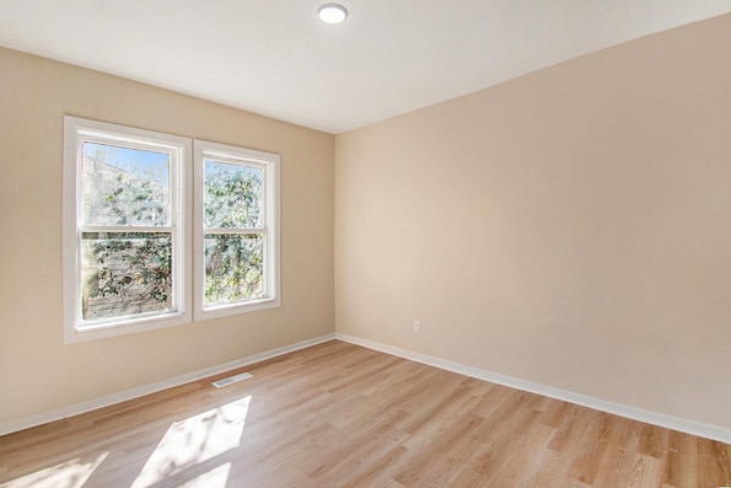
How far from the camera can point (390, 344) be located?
4.16m

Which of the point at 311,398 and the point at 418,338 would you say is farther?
the point at 418,338

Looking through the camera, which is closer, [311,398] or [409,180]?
[311,398]

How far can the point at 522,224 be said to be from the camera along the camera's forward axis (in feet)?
10.1

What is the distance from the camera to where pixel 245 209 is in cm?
399

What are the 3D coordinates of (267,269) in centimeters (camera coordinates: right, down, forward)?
(-114, 30, 418)

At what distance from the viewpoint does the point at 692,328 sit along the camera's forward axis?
233 centimetres

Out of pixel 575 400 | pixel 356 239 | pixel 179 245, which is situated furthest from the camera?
pixel 356 239

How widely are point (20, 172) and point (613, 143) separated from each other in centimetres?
430

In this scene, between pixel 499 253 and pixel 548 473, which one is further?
pixel 499 253

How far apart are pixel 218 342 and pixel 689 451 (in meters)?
3.79

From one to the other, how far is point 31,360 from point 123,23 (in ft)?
8.00

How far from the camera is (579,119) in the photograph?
109 inches

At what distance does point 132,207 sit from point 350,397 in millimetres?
2514

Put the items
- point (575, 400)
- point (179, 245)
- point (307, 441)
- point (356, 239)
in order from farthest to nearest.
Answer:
point (356, 239) > point (179, 245) > point (575, 400) > point (307, 441)

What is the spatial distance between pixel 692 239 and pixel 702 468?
1.37 meters

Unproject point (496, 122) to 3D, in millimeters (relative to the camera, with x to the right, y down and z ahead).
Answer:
(1202, -1110, 3236)

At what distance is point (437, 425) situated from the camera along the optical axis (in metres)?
2.54

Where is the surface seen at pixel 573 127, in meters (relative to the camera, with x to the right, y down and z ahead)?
(1.65, -0.93, 2.80)

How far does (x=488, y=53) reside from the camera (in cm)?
268

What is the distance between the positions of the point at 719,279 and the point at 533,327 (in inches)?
48.8

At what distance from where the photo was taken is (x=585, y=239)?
275 centimetres

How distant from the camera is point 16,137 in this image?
259 cm
